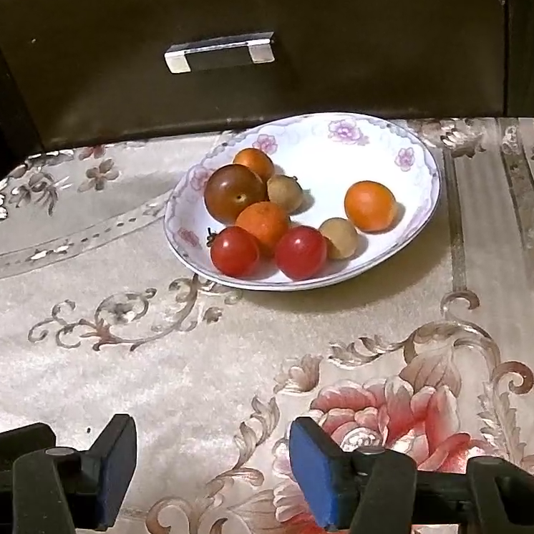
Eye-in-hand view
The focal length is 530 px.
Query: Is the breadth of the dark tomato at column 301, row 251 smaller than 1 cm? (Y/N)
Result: N.
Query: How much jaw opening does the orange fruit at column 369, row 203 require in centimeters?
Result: About 3.3 cm.
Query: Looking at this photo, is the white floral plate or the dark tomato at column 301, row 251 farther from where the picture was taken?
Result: The white floral plate.
